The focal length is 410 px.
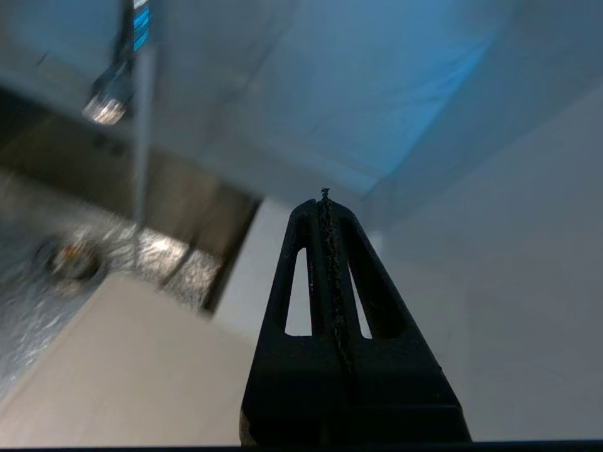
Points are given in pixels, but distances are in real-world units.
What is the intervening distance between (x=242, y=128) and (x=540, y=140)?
1.487 ft

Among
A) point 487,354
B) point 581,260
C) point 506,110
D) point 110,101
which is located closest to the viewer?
point 581,260

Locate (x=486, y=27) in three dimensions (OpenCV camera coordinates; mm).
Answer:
(215, -231, 481)

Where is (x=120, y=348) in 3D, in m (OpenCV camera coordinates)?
(-0.191, 0.130, 0.419)

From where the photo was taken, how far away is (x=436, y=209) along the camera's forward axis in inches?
17.41

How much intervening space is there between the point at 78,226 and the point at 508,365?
699 mm

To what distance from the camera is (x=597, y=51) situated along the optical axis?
29.5cm

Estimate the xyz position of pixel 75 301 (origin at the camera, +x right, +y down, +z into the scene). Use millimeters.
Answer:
(-359, 120, 625)

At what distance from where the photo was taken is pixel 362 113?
23.68 inches

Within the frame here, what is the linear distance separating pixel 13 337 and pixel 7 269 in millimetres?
122

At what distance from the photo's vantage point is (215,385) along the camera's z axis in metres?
0.43

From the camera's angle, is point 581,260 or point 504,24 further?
point 504,24

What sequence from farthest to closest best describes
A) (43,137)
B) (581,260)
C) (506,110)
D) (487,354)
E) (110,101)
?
(43,137)
(110,101)
(506,110)
(487,354)
(581,260)

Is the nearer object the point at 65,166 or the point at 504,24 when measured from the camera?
the point at 504,24

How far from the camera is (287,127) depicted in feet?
2.12

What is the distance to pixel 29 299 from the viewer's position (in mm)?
602

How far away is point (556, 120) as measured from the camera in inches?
12.10

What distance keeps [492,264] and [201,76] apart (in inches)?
20.02

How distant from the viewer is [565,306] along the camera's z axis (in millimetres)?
229

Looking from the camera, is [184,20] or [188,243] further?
[188,243]

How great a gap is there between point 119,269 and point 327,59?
1.567 ft

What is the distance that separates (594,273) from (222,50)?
1.766 ft

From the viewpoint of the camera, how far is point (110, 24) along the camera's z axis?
0.60 meters
